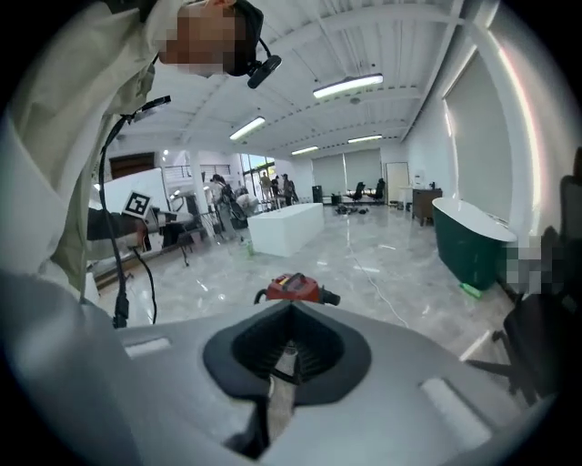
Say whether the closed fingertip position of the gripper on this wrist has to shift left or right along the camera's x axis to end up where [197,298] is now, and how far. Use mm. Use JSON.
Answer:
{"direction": "left", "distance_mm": 996}

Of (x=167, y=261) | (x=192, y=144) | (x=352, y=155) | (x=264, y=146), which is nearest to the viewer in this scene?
(x=167, y=261)

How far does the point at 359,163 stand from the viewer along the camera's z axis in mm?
5378

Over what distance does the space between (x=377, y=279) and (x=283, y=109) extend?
12.550ft

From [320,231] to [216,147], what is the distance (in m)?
3.999

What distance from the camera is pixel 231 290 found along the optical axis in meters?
1.304

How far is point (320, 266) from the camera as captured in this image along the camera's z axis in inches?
61.28

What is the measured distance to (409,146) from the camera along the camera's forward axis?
11.781 feet

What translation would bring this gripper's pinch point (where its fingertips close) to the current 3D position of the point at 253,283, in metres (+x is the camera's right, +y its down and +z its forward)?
(-0.424, 0.505, 1.292)

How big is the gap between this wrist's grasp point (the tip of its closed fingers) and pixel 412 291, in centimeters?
135.4

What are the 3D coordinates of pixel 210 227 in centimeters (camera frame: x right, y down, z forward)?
(-246.1, -11.9, 371.6)

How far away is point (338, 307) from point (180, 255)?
3.218 metres

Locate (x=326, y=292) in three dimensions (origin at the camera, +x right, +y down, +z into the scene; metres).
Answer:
(0.163, 0.293, 0.618)

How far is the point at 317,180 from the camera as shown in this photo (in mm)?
6331

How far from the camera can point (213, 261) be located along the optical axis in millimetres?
2037

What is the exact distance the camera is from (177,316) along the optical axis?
928 millimetres

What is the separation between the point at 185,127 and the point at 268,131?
231.3cm

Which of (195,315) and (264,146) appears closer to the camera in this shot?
(195,315)

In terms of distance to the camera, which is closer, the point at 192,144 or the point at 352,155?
the point at 192,144

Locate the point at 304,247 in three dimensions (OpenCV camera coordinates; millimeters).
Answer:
(176, 241, 2158)

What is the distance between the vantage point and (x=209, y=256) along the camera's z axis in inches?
89.32

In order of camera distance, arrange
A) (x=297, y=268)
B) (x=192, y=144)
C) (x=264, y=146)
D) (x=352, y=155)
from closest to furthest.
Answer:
(x=297, y=268), (x=192, y=144), (x=264, y=146), (x=352, y=155)

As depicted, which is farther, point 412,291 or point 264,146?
point 264,146

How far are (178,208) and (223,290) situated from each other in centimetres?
340.7

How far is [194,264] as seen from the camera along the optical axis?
6.582ft

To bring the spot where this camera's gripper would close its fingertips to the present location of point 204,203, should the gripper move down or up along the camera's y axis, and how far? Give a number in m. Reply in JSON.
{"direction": "up", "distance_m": 0.865}

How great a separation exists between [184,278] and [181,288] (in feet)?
0.915
